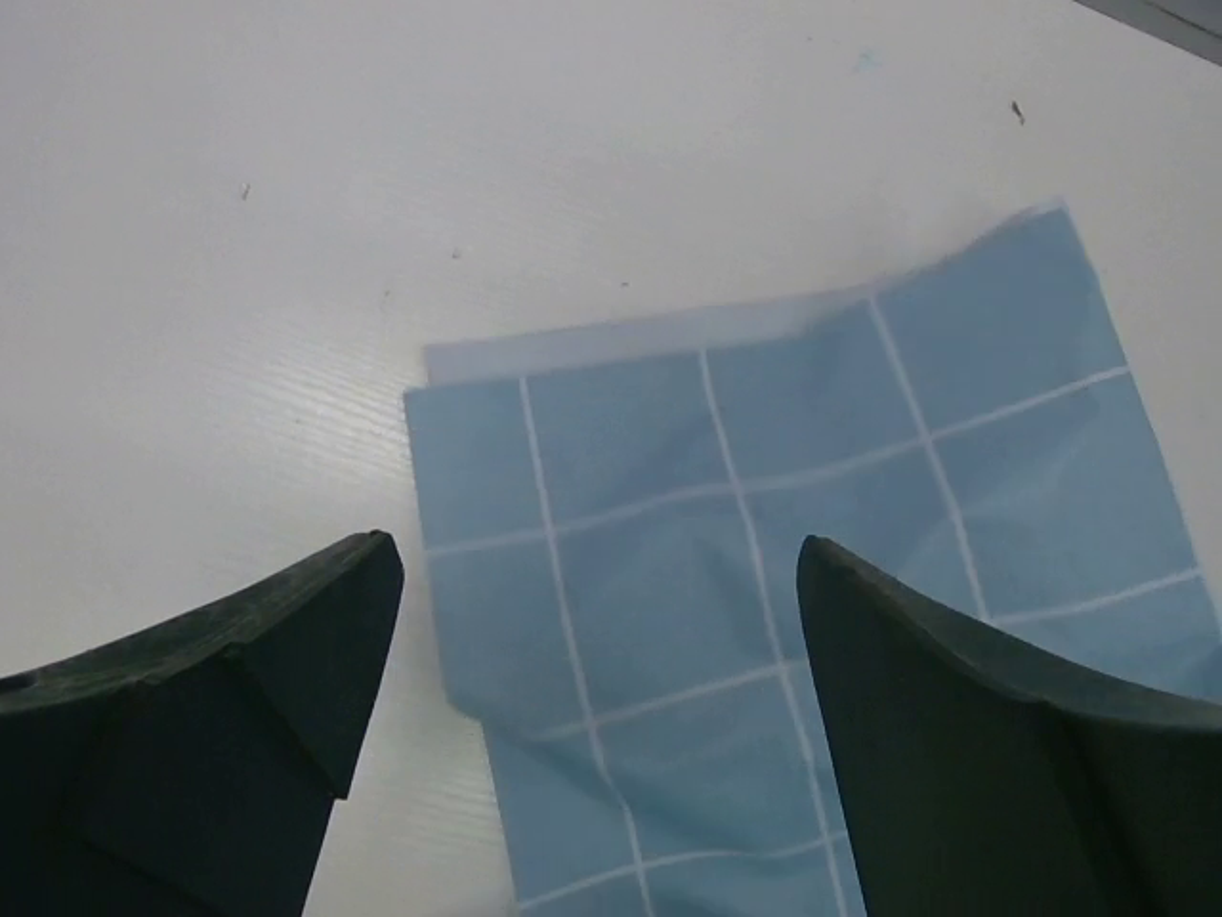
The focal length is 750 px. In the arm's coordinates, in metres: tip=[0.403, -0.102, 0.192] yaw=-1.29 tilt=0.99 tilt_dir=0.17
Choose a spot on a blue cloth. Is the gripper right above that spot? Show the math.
Blue cloth: pixel (951, 428)
Where the gripper would land: (546, 540)
Offset right in the picture ≈ 0.194 m
Offset up in the picture ≈ 0.054 m
Picture right, in the arm's axes = (cos(yaw), sin(yaw)) = (cos(-1.29), sin(-1.29)) = (0.277, -0.961)
Picture up, in the arm's axes = (-sin(yaw), cos(yaw)) = (0.961, 0.277)
Move = offset right × picture right + offset up × picture up = 0.194 × (0.277, -0.961) + 0.054 × (0.961, 0.277) = (0.106, -0.171) m
Goal = tip + move = (0.403, -0.102) + (0.106, -0.171) = (0.509, -0.273) m
Length of the move = √(0.106² + (-0.171)²) = 0.201 m
Lined up (within 0.02 m)? 0.201 ≥ 0.02, so no
